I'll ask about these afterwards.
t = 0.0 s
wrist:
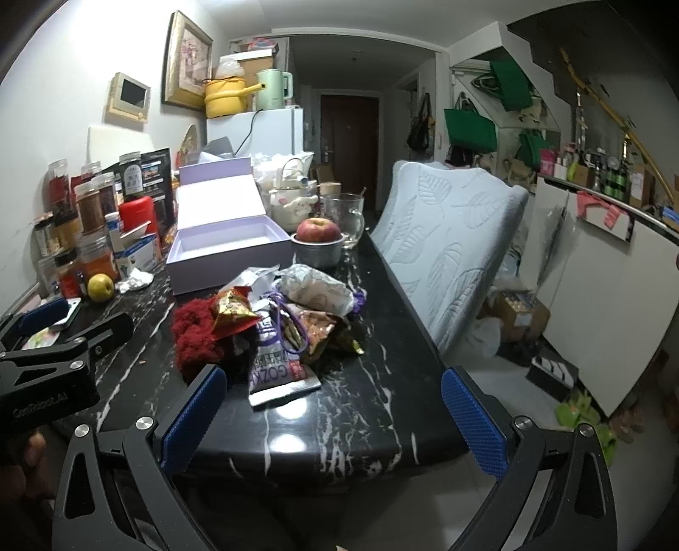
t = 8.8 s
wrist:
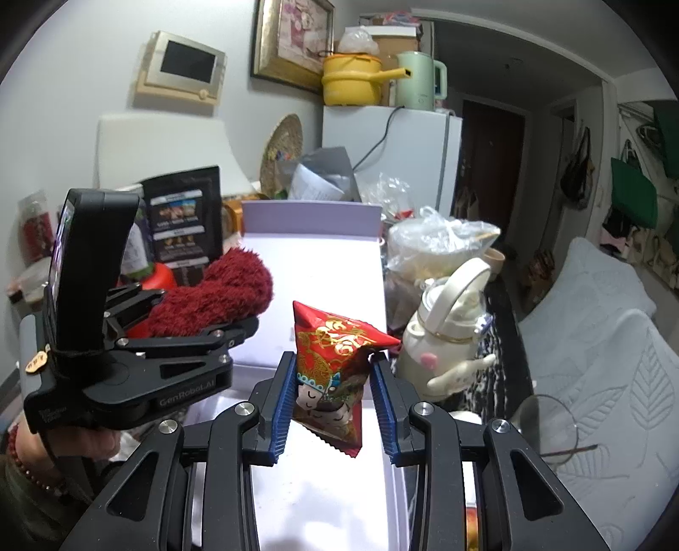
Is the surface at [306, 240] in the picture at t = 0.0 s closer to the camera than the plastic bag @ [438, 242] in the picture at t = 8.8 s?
No.
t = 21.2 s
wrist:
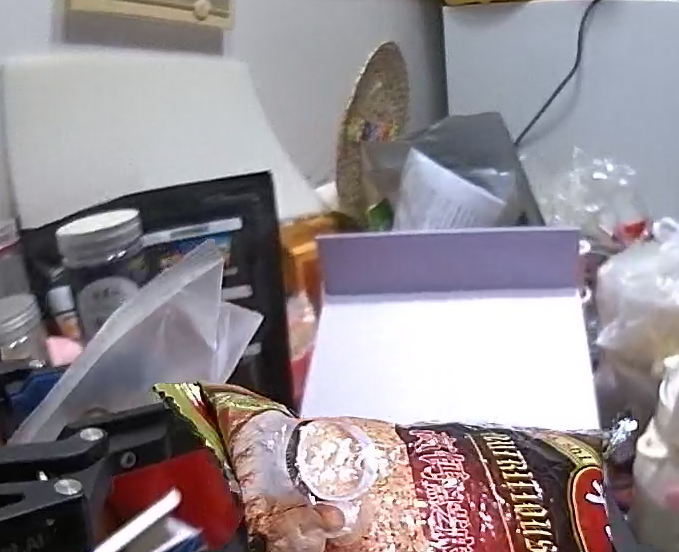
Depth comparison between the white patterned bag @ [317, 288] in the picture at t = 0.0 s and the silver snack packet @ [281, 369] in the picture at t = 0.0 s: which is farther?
The white patterned bag.
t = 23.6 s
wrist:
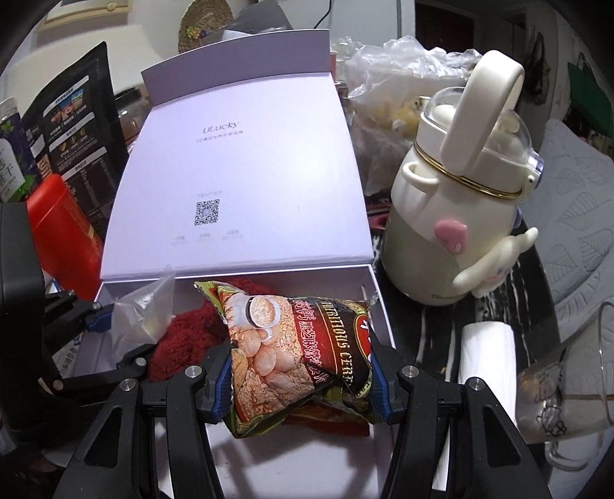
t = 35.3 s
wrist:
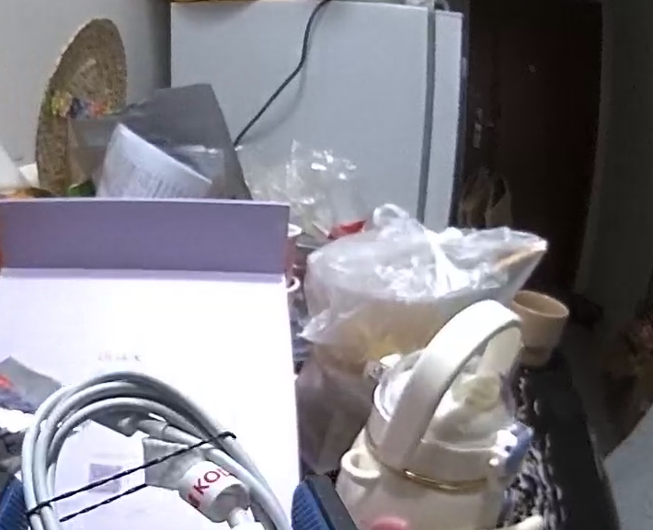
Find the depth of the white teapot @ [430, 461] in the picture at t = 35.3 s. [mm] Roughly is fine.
258 mm.
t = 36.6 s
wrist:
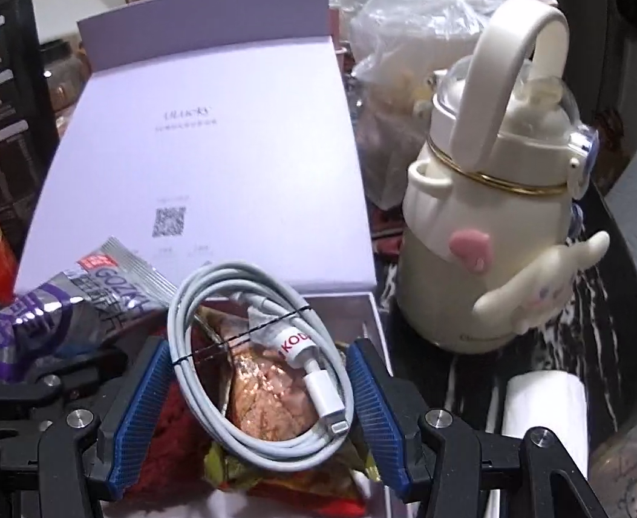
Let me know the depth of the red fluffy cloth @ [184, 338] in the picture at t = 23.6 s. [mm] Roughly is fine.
117 mm.
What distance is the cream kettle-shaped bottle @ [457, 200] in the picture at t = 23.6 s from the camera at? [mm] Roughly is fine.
105 mm.
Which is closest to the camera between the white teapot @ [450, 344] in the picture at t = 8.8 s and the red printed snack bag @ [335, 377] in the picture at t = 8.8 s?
The red printed snack bag.
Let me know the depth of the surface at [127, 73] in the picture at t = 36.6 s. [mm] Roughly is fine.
261 mm.
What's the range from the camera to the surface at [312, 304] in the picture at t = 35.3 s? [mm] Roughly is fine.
409 mm.
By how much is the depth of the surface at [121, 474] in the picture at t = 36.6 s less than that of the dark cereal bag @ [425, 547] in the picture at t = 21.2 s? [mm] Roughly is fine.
22 mm.
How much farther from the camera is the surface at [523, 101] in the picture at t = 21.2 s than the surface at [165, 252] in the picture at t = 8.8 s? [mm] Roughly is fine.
658 mm.
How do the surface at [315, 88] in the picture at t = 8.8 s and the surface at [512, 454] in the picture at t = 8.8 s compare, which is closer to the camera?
The surface at [512, 454] in the picture at t = 8.8 s.
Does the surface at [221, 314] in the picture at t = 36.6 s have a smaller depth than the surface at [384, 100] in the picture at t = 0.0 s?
Yes.
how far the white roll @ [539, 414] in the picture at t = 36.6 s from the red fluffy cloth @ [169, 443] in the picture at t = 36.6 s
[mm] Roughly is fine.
181 mm.
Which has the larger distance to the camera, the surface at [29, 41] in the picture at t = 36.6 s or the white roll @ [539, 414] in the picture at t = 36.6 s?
The surface at [29, 41] in the picture at t = 36.6 s.
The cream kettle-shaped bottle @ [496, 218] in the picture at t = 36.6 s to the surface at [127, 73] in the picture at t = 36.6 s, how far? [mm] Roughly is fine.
300 mm.
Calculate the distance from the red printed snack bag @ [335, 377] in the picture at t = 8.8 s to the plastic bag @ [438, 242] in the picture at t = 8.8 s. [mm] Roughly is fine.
317 mm.
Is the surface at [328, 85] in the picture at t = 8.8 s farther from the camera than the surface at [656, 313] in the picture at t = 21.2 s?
Yes.
